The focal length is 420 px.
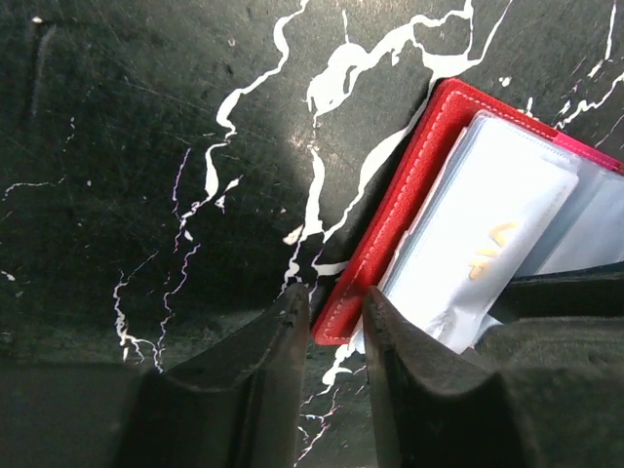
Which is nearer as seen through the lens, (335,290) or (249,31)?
(249,31)

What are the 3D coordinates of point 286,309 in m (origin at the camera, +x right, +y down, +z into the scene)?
(-0.007, 0.020, 0.113)

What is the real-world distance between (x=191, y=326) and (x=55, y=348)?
0.039 metres

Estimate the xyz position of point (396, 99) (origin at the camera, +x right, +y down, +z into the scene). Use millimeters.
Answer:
(25, -39, 121)

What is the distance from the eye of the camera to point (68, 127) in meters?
0.099

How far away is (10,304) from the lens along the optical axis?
118 mm

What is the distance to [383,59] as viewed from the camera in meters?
0.113

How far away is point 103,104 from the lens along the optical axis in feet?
0.323

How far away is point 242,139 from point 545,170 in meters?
0.101

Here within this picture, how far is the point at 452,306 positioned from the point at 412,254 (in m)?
0.036

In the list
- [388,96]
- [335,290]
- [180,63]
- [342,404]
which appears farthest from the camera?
[342,404]

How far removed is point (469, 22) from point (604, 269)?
0.369 feet

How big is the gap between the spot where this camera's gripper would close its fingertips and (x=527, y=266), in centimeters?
8.4

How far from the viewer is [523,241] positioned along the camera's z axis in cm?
15.4

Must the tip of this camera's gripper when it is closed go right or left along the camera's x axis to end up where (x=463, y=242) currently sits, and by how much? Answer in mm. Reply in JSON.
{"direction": "right", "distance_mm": 46}

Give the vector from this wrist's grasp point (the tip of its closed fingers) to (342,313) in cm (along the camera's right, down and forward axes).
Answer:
(0.4, 1.1, 0.8)

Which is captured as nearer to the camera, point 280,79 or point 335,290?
point 280,79

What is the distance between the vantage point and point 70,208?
10.9 centimetres

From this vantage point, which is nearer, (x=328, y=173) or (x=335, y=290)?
(x=328, y=173)

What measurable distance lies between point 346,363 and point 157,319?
84 millimetres

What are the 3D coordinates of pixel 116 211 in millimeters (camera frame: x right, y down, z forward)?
(-51, -6, 113)

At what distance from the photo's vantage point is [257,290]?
0.143 meters

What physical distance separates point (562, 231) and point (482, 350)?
0.064 metres

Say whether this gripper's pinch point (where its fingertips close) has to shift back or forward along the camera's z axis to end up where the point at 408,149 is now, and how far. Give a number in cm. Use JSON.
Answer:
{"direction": "back", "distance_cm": 2.0}

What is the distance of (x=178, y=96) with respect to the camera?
103 mm

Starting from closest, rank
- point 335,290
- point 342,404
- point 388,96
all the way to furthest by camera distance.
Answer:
point 388,96 < point 335,290 < point 342,404

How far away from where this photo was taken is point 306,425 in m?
0.199
